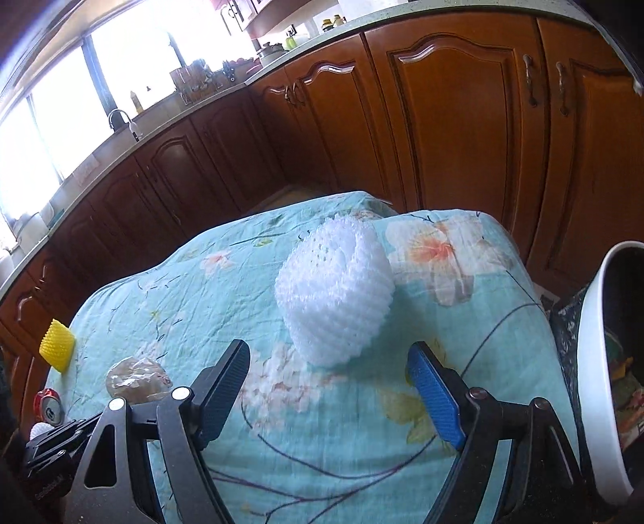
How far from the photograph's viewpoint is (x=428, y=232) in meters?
0.20

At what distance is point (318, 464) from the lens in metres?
0.10

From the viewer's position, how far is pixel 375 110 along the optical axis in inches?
25.12

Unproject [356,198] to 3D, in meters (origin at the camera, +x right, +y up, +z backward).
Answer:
(0.048, 0.128, -0.392)

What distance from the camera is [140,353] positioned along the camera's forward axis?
216mm

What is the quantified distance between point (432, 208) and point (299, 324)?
772mm

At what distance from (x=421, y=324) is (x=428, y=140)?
0.64m

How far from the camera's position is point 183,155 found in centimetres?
109.0

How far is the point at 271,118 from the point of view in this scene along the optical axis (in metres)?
1.13

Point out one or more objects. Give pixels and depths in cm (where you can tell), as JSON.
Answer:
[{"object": "white foam fruit net", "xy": [333, 290]}, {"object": "white-rimmed bin", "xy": [595, 362]}, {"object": "plastic bag", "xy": [134, 381], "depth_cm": 11.8}, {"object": "red can", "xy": [49, 407]}, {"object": "yellow foam net", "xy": [58, 350]}]

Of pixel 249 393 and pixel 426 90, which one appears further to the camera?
pixel 426 90

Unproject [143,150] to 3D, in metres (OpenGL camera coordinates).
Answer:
(-0.995, 0.678, -0.941)

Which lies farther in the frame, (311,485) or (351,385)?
(351,385)

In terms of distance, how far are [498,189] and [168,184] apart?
4.918 feet

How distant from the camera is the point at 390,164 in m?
0.77

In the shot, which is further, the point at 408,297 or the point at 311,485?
the point at 408,297

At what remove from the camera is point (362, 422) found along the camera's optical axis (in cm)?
11.4

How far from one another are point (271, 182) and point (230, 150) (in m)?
0.34
